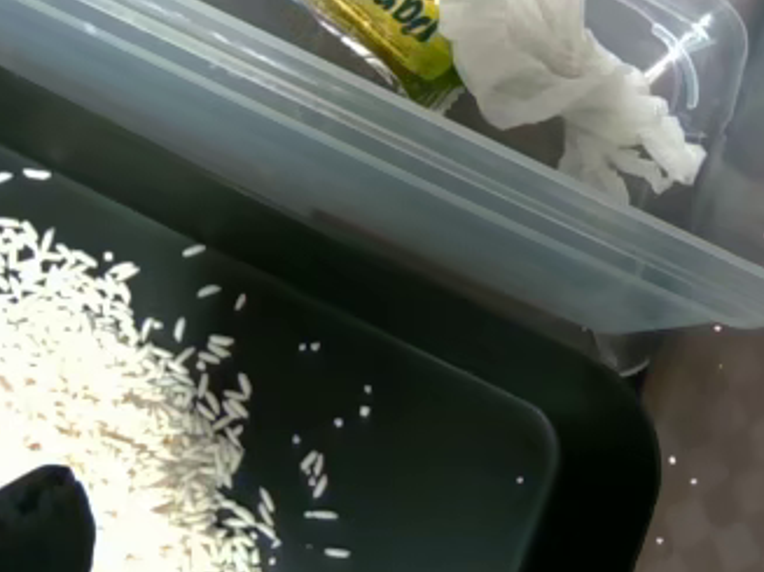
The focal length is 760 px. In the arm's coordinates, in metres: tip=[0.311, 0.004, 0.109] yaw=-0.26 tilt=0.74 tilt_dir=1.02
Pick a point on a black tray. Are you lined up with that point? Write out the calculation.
Black tray: at (501, 412)
Going straight down, the gripper lands at: (321, 462)
Error right in the picture ≈ 0.051 m
Error up in the picture ≈ 0.014 m
Picture right, in the arm's axes = (cos(yaw), sin(yaw)) = (cos(-0.26), sin(-0.26)) = (0.966, -0.257)
Picture up, in the arm's axes = (-sin(yaw), cos(yaw)) = (0.257, 0.966)
Move = error right × picture right + error up × picture up = 0.051 × (0.966, -0.257) + 0.014 × (0.257, 0.966) = (0.053, 0.000) m
New position = tip + move = (0.311, 0.004) + (0.053, 0.000) = (0.364, 0.004) m
Length of the move = √(0.053² + 0.000²) = 0.053 m
Lined up (within 0.02 m)? 0.053 ≥ 0.02, so no
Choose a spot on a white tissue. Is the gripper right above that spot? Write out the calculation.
White tissue: at (536, 68)
Going straight down, the gripper lands at: (321, 462)
Error right in the picture ≈ 0.044 m
Error up in the picture ≈ 0.098 m
Picture right, in the arm's axes = (cos(yaw), sin(yaw)) = (cos(-0.26), sin(-0.26)) = (0.966, -0.257)
Picture up, in the arm's axes = (-sin(yaw), cos(yaw)) = (0.257, 0.966)
Move = error right × picture right + error up × picture up = 0.044 × (0.966, -0.257) + 0.098 × (0.257, 0.966) = (0.068, 0.083) m
New position = tip + move = (0.311, 0.004) + (0.068, 0.083) = (0.379, 0.087) m
Length of the move = √(0.068² + 0.083²) = 0.107 m
Lined up (within 0.02 m)? 0.107 ≥ 0.02, so no
